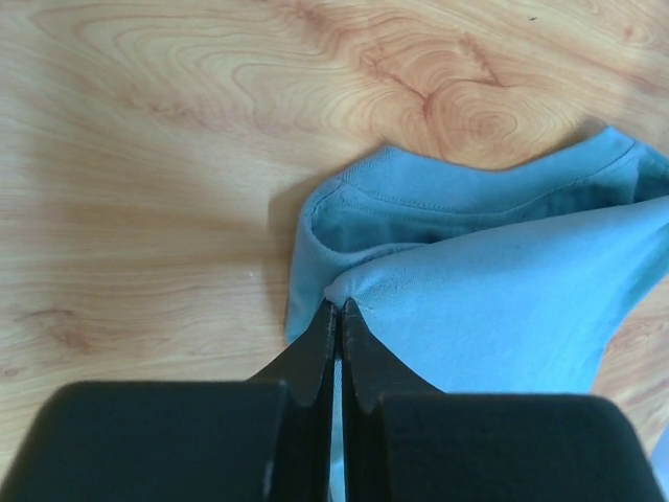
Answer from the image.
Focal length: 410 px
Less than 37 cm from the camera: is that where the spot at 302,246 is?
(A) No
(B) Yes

B

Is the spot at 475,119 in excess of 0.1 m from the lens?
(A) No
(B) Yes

B

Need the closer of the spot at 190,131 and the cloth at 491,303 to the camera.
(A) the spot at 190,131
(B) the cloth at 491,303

A

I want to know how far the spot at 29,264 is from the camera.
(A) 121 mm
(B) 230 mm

A

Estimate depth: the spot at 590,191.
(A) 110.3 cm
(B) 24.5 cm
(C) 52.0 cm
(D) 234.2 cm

B

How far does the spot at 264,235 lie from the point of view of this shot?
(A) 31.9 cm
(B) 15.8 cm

B

